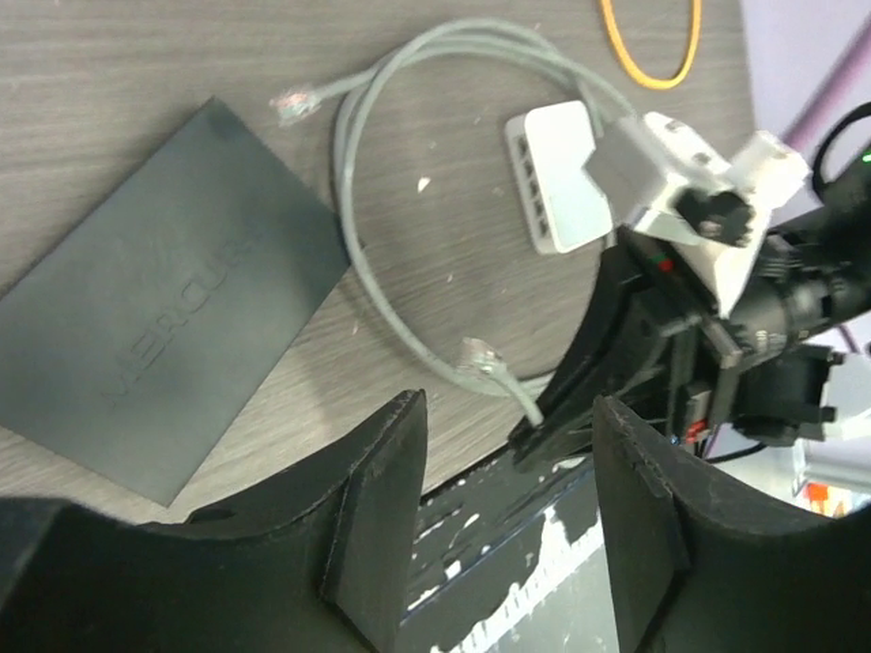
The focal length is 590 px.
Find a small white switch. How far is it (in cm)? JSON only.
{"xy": [558, 177], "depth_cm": 43.1}
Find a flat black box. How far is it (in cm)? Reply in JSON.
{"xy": [143, 339], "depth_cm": 24.7}
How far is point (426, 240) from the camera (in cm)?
37.7
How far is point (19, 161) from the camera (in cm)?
23.6
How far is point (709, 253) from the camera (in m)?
0.217
